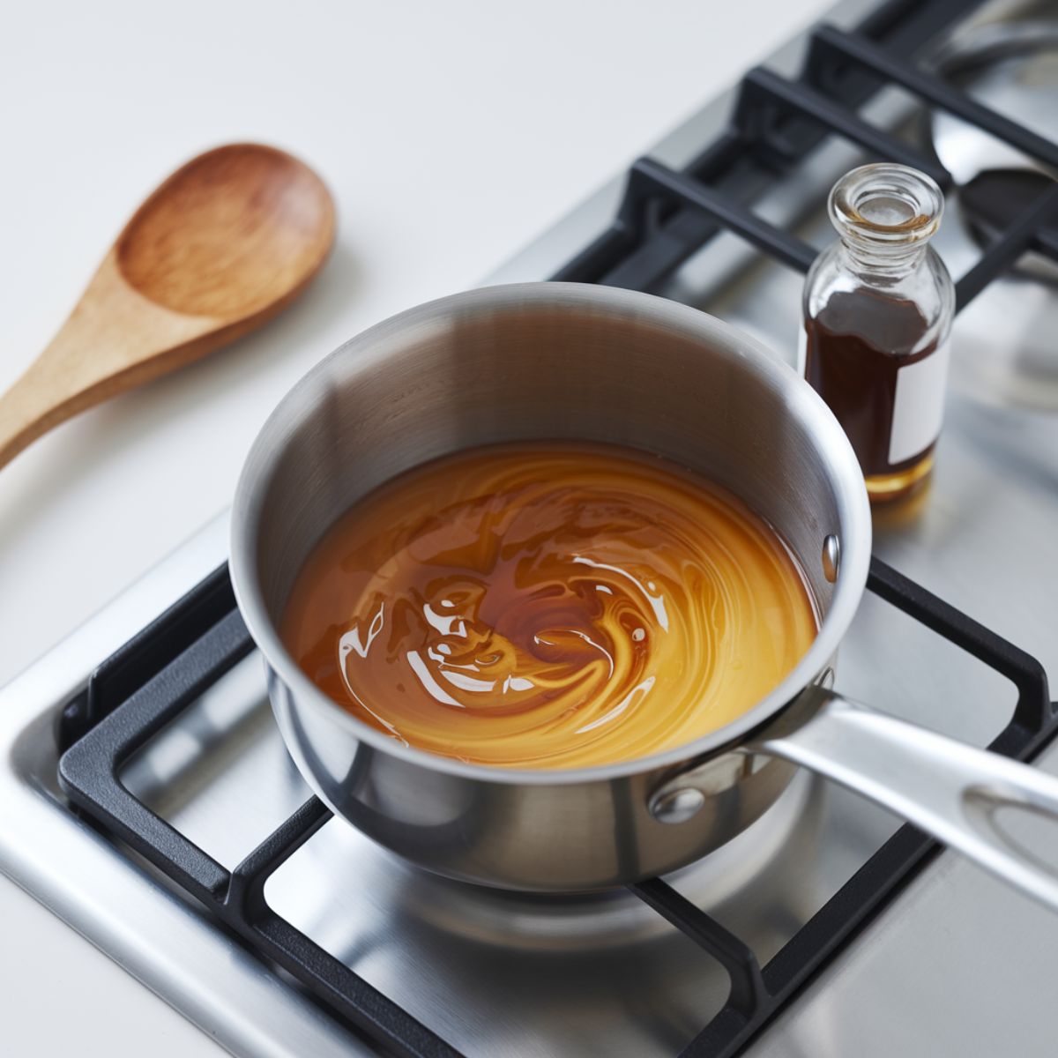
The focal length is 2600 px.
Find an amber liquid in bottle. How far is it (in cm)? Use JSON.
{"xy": [868, 379], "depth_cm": 71.0}
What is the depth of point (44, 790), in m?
0.68
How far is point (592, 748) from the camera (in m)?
0.65
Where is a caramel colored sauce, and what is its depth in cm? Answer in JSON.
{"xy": [548, 607], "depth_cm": 68.8}
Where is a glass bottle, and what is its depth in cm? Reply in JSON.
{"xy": [882, 322], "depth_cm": 70.5}
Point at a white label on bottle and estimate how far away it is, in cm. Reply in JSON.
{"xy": [919, 406], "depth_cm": 71.4}
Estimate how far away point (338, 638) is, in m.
0.68
